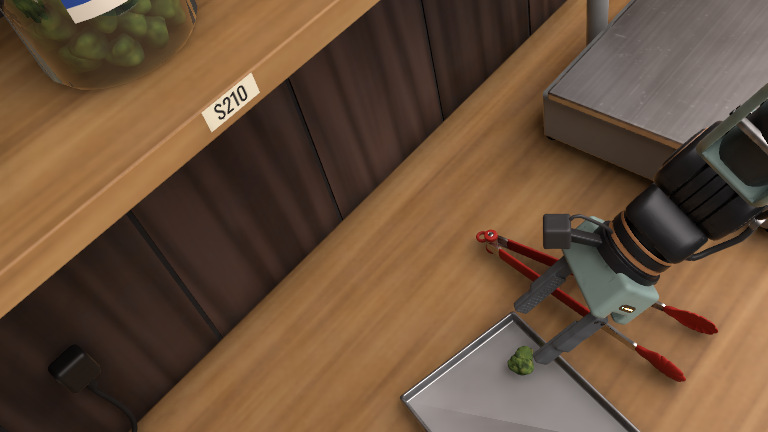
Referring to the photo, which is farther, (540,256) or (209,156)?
(540,256)

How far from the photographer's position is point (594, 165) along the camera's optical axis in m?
0.93

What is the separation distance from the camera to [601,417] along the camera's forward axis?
2.375ft

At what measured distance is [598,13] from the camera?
945mm

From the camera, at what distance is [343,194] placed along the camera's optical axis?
94.2 centimetres

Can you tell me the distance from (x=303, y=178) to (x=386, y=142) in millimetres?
147

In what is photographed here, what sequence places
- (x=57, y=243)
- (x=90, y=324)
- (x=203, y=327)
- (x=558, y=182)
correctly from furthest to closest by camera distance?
1. (x=558, y=182)
2. (x=203, y=327)
3. (x=90, y=324)
4. (x=57, y=243)

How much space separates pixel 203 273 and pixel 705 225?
20.26 inches

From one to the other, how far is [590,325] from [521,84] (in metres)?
0.49

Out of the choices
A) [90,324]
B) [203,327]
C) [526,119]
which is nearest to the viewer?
[90,324]

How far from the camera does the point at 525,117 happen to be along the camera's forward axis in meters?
1.01

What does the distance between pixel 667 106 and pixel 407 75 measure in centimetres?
31.6

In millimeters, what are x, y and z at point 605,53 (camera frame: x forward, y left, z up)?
(907, -276, 203)

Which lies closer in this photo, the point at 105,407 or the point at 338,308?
the point at 105,407

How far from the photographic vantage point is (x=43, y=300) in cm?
66.8

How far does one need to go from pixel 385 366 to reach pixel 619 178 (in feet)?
1.24

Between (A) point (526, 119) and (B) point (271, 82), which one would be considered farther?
(A) point (526, 119)

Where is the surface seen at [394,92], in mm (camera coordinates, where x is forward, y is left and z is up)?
(930, -13, 158)

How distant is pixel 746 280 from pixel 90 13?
0.70 meters

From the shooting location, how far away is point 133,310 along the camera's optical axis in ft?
2.48

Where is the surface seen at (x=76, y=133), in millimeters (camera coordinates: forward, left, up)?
(429, 181, 49)

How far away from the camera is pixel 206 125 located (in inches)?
16.83

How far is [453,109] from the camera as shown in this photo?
105.4cm
